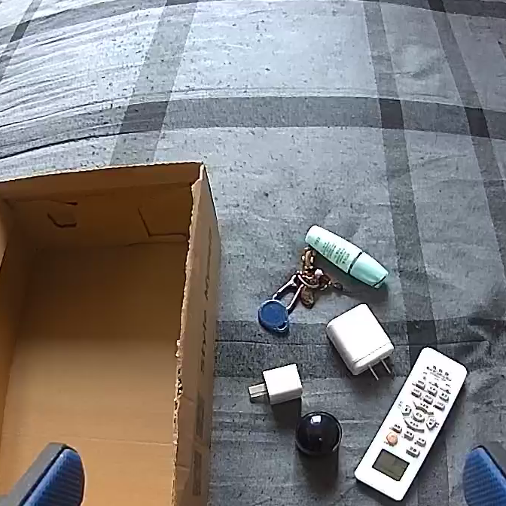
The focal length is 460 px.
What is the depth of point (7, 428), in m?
0.389
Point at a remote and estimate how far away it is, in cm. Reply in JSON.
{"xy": [408, 431], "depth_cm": 37.4}
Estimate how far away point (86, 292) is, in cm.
44.2
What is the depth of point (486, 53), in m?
0.576
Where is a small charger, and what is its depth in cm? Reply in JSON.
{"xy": [362, 342], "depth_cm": 40.1}
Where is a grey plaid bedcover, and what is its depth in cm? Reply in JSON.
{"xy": [388, 91], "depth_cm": 54.1}
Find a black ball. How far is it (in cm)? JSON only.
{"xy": [316, 434], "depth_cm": 36.0}
